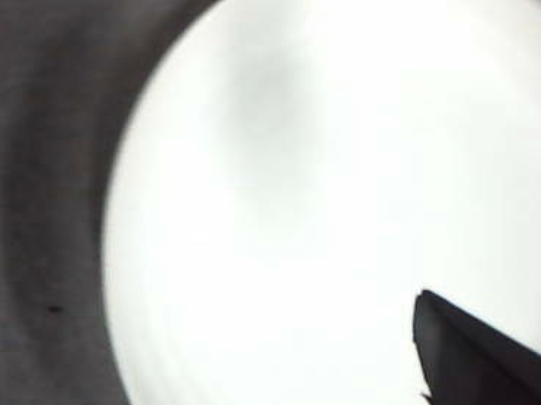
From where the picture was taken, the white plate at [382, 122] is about 24.0 centimeters away.
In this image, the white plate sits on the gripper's right.
